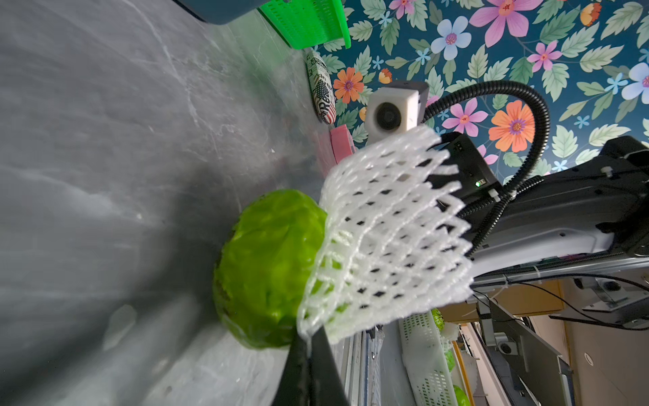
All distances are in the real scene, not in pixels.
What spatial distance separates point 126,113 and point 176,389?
108mm

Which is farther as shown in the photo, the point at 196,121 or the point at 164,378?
the point at 196,121

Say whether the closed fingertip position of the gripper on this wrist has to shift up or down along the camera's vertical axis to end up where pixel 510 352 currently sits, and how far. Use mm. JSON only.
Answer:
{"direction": "down", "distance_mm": 430}

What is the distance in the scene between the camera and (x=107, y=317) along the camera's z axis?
0.07 meters

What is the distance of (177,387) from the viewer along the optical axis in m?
0.09

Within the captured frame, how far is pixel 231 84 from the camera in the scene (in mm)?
176

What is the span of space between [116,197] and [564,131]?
86.3cm

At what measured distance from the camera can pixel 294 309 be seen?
8.3 centimetres

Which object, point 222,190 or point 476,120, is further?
point 476,120

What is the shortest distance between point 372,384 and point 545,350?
67.3cm

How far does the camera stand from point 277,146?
0.23 metres

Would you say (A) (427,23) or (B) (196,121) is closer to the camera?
(B) (196,121)

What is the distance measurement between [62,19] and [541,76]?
825 mm

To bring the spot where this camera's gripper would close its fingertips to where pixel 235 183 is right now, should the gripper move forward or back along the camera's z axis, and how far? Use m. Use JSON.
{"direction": "forward", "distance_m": 0.058}

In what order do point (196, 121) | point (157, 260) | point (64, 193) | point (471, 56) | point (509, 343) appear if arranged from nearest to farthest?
point (64, 193), point (157, 260), point (196, 121), point (471, 56), point (509, 343)

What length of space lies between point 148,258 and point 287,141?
0.19m

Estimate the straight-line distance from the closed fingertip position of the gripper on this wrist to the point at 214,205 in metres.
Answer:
0.08

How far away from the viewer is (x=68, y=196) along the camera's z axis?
73 millimetres

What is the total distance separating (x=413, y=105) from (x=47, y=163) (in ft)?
0.61

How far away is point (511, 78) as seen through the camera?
56.5 cm

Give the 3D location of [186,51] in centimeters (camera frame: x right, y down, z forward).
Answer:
(-7.8, -8.8, 13.9)

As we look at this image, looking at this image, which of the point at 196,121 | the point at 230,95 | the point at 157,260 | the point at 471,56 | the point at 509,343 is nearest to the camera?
the point at 157,260

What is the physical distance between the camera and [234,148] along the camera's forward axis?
0.16 meters

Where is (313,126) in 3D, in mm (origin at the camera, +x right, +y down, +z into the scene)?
(-2, -124, 387)

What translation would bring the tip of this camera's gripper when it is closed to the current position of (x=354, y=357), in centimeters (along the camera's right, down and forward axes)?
(5.1, 12.8, 18.7)

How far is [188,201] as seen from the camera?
0.11m

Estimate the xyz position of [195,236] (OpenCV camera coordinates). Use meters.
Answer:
(-0.059, 0.015, 0.114)
